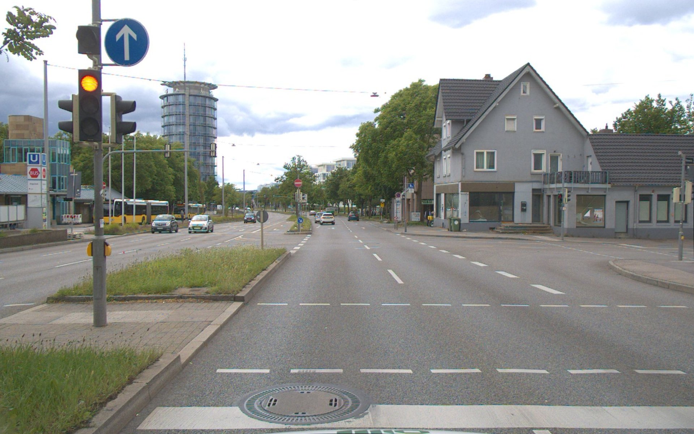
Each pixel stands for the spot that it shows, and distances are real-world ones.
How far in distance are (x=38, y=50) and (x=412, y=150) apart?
55.2 metres

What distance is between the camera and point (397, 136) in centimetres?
6060

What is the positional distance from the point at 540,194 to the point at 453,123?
8.66 metres

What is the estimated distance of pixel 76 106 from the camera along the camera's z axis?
7.44 meters

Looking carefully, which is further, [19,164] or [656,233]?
[19,164]

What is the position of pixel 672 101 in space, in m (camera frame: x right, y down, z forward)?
(27.13, -9.08, 49.48)

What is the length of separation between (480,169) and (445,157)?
6172mm

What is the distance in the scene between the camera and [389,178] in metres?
61.2

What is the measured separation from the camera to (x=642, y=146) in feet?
140

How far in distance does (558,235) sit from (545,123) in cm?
907

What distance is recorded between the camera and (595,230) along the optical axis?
40.1 metres

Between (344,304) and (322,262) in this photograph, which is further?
(322,262)

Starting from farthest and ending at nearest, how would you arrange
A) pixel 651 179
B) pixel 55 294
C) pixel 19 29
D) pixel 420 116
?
pixel 420 116, pixel 651 179, pixel 55 294, pixel 19 29

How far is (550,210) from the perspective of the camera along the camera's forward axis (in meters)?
43.8

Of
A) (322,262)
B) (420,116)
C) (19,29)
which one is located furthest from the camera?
(420,116)

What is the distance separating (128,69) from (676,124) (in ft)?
175

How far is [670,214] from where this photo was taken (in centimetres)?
4042

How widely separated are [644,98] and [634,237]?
17426mm

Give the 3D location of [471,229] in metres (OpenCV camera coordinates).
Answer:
(8.98, 1.14, 43.90)

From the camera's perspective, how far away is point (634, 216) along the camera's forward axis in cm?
4022

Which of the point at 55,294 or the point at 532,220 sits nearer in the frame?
the point at 55,294

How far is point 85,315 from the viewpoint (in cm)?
857

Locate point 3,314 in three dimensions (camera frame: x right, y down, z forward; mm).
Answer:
(-5237, 1443, 8741)
